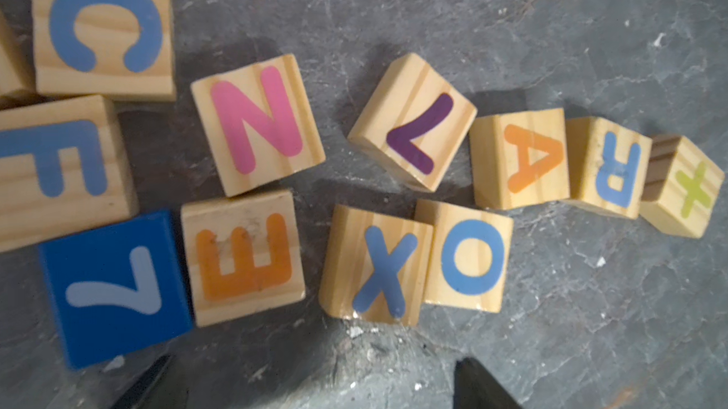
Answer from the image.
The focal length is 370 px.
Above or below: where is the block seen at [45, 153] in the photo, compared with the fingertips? Above.
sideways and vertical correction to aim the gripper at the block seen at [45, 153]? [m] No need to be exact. 0.06 m to the left, 0.05 m up.
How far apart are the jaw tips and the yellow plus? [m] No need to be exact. 0.17 m.
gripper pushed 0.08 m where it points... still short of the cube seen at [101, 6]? No.
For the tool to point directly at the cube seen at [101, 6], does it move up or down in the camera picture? Up.
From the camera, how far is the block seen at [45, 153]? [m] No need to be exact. 0.09 m.
